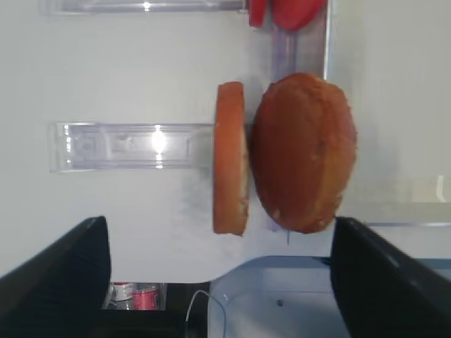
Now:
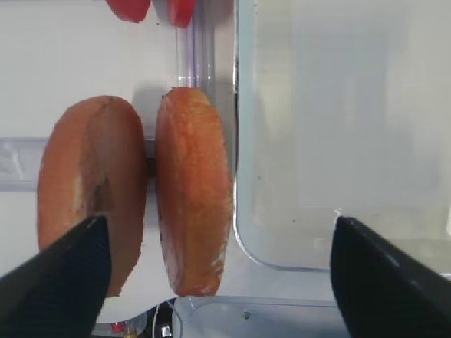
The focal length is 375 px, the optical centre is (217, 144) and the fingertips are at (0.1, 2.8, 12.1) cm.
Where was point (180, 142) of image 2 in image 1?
[315, 107]
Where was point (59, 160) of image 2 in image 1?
[229, 120]
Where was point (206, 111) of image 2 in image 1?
[331, 86]
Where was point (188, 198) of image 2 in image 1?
[328, 144]
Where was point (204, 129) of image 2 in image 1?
[334, 97]
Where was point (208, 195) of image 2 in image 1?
[342, 142]
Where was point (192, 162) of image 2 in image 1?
[329, 119]
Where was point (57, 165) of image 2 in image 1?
[229, 123]
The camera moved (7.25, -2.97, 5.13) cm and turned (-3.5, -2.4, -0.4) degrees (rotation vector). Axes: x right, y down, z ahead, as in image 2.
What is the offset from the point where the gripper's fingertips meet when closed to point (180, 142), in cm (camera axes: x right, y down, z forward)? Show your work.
In image 1: (315, 107)
Lens distortion: small
Corrected for the turn = (315, 107) rotated by (3.5, 2.4, 0.4) degrees = (333, 84)
Disparity in x = 333 - 180 = 153 px
Pixels from centre = 333 - 217 = 116 px
Depth = (focal length * move right - pixels from centre * move ahead) / disparity = (375 * 7.25 - 116 * 5.13) / 153 = (2718.75 - 595.08) / 153 = 2123.67 / 153 = 13.9 cm
Right of the camera = (x - centre x) * depth / focal length = (180 - 217) * 13.9 / 375 = -1.4 cm
Down from the camera = (y - centre y) * depth / focal length = (142 - 144) * 13.9 / 375 = -0.1 cm
From the fingertips = (right, down, depth) - fingertips = (-1.4, -0.1, 13.9) - (0.1, 2.8, 12.1) = (-1.5, -2.9, 1.8) cm
Between the fingers? no
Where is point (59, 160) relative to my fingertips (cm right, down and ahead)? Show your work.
In image 1: (229, 120)
Lens distortion: small
Corrected for the turn = (229, 120) rotated by (3.5, 2.4, 0.4) degrees = (245, 97)
Disparity in x = 245 - 59 = 186 px
Pixels from centre = 245 - 217 = 28 px
Depth = (focal length * move right - pixels from centre * move ahead) / disparity = (375 * 7.25 - 28 * 5.13) / 186 = (2718.75 - 143.64) / 186 = 2575.11 / 186 = 13.8 cm
Right of the camera = (x - centre x) * depth / focal length = (59 - 217) * 13.8 / 375 = -5.8 cm
Down from the camera = (y - centre y) * depth / focal length = (160 - 144) * 13.8 / 375 = 0.6 cm
From the fingertips = (right, down, depth) - fingertips = (-5.8, 0.6, 13.8) - (0.1, 2.8, 12.1) = (-5.9, -2.2, 1.7) cm
Between the fingers? no
